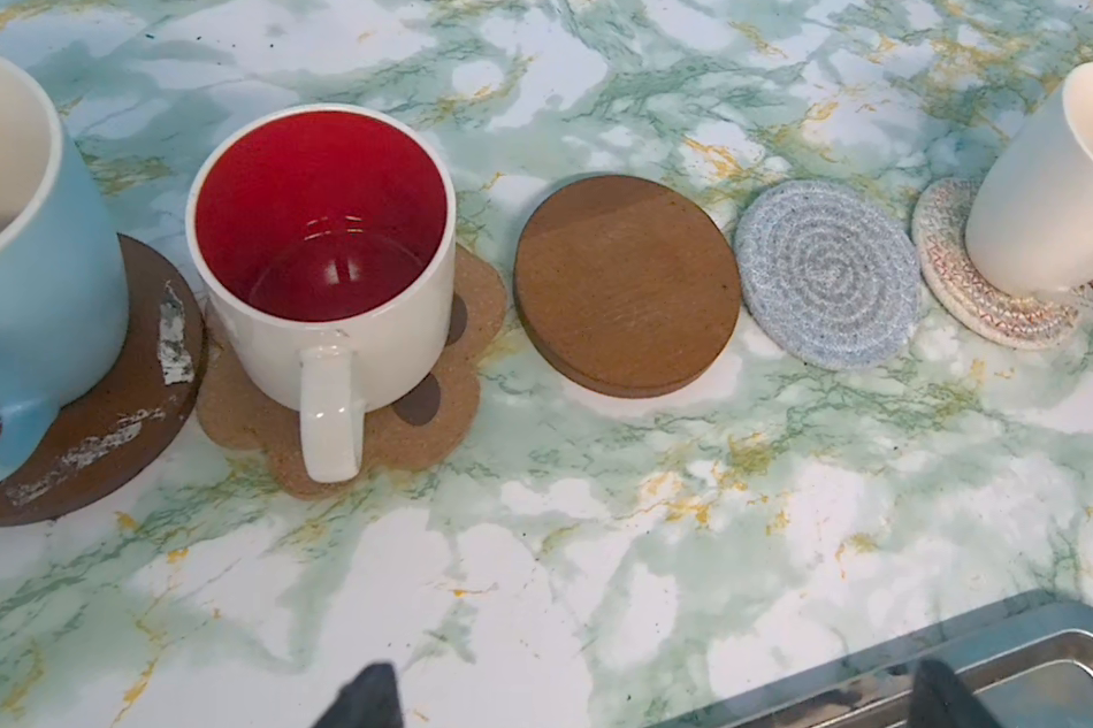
(1) If your gaze crosses the photo side to side and lands on the red-lined mug earlier than the brown disc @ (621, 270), which edge is it heading toward, right or left?
Solution: right
(2) If a grasp were aimed at the exact centre of this view, on which side of the gripper would the red-lined mug be, left or right?
Solution: left
